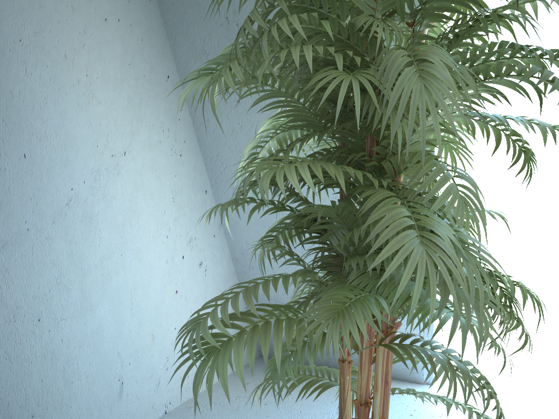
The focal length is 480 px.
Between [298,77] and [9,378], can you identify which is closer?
[298,77]

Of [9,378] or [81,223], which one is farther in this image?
[81,223]

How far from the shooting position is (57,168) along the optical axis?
159cm

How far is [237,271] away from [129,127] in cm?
122

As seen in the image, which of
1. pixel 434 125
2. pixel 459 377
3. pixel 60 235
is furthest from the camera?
pixel 60 235

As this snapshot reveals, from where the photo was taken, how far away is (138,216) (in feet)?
6.53

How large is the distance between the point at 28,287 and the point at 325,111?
3.51 ft

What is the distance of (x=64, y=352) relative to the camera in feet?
5.41

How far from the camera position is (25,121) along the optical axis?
1.46 metres

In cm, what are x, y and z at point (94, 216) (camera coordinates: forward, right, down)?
(175, -67, 2)

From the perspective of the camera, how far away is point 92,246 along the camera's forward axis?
1751 mm

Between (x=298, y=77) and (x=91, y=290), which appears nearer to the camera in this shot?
(x=298, y=77)

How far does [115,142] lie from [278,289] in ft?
4.48

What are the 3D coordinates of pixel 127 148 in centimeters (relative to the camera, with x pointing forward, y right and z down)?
(191, -60, -24)

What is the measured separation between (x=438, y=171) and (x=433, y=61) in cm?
24

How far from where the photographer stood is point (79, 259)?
1.70 m

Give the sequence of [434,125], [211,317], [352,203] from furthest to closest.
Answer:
[352,203]
[211,317]
[434,125]

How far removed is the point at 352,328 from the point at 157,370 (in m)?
1.61

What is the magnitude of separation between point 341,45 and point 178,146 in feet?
4.42

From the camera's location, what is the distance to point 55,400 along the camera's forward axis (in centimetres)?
162

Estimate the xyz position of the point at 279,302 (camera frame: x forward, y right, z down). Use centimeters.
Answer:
(289, 0, 55)

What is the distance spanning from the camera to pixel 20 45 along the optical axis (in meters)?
1.43

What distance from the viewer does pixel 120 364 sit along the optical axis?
193cm
